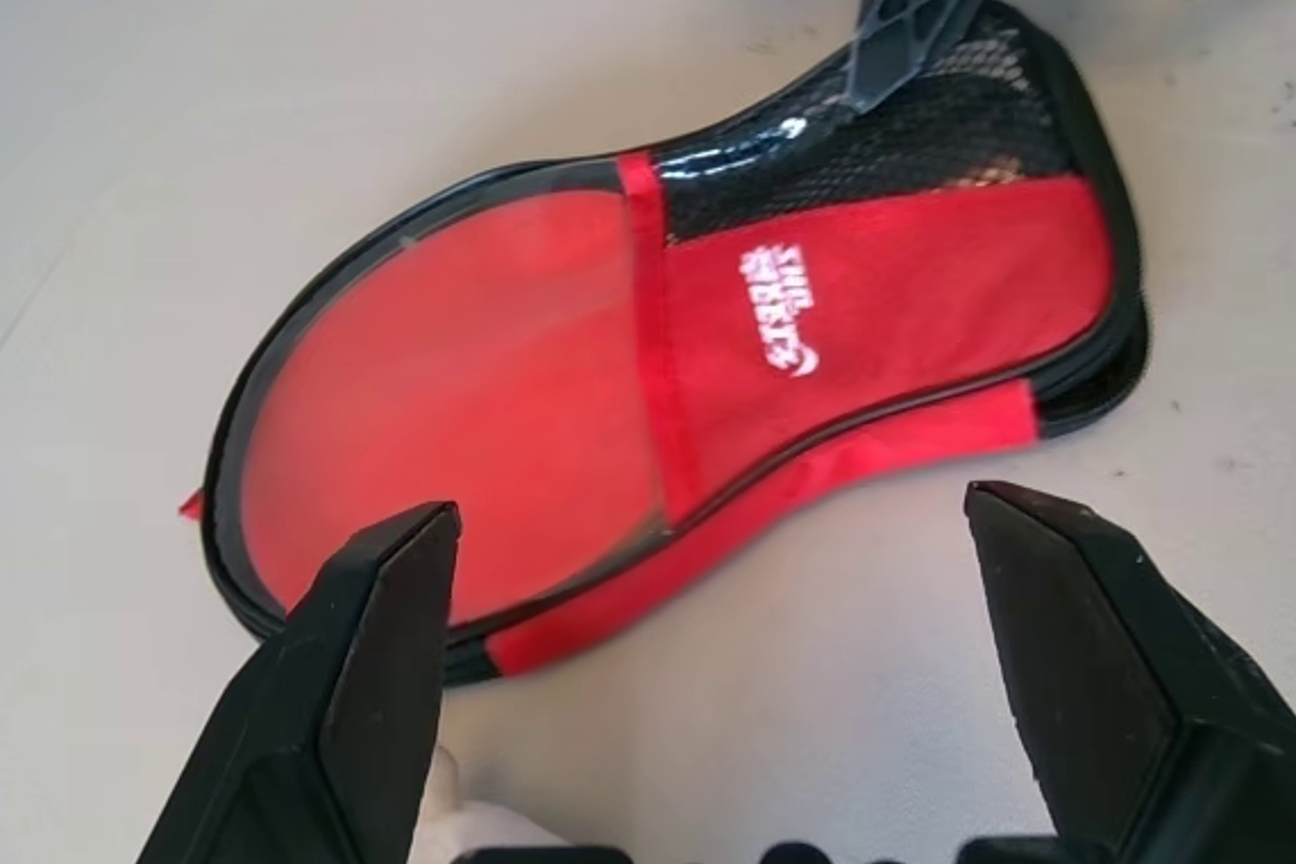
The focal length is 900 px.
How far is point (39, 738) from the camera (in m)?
0.269
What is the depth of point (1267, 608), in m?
0.187
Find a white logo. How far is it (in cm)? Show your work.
Position in the image: (777, 280)
Edges: (756, 317), (814, 304)
Size in pixels = sqrt((814 - 756)^2 + (317 - 304)^2) = 59 px
Real size ≈ 1.5 cm
Distance from the camera = focal length * real size / size in pixels = 900 * 1.5 / 59 = 22.9 cm
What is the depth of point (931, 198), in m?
0.232
